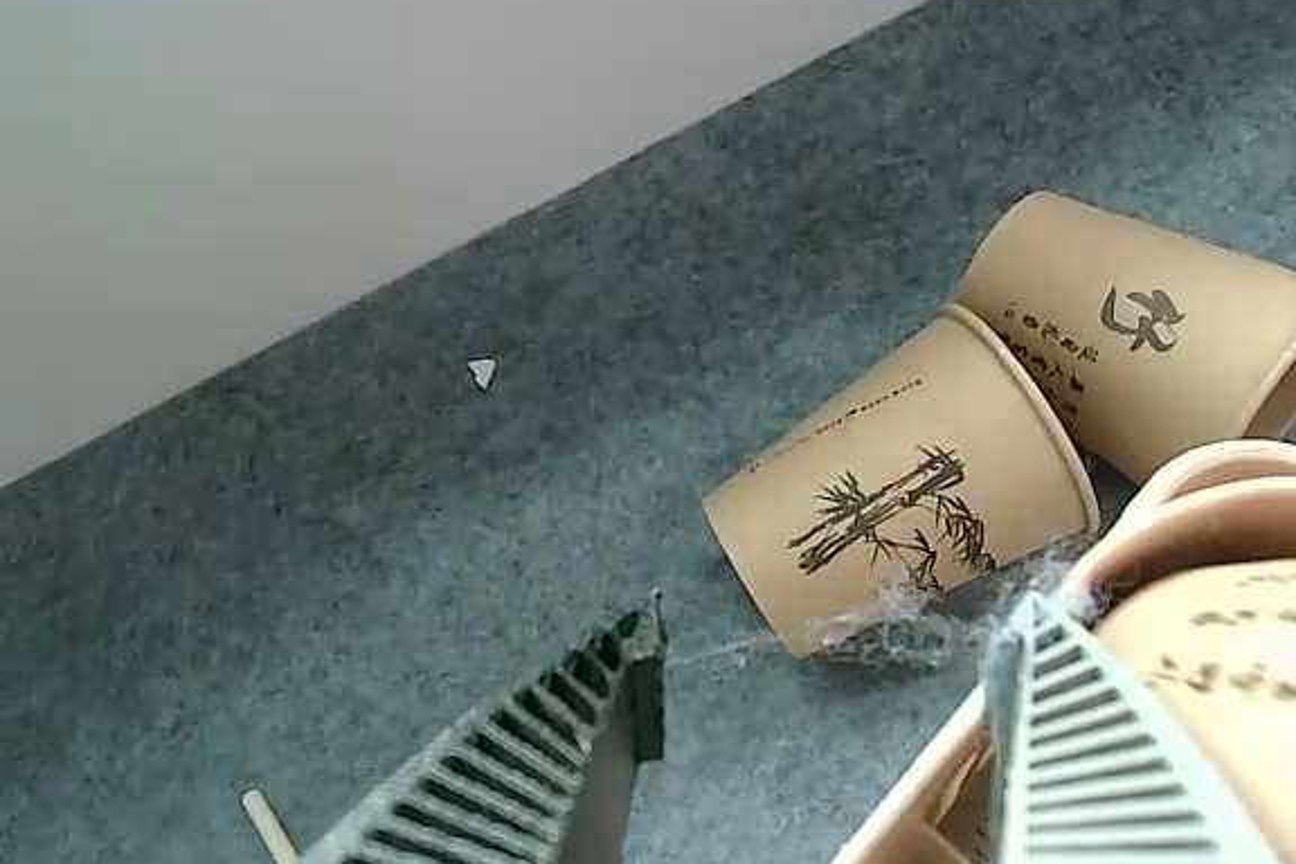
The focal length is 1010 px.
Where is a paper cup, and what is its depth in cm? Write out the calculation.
Position in the image: (1166, 343)
Edges: (1107, 460), (1175, 231)
Size in pixels = √((1175 − 1107)² + (460 − 231)²) = 239 px
Real size ≈ 6.3 cm
Depth = focal length × real size / size in pixels = 1010 × 6.3 / 239 = 26.6 cm
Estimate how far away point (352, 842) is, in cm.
8.8
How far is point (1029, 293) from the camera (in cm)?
28.0
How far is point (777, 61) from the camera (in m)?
0.39
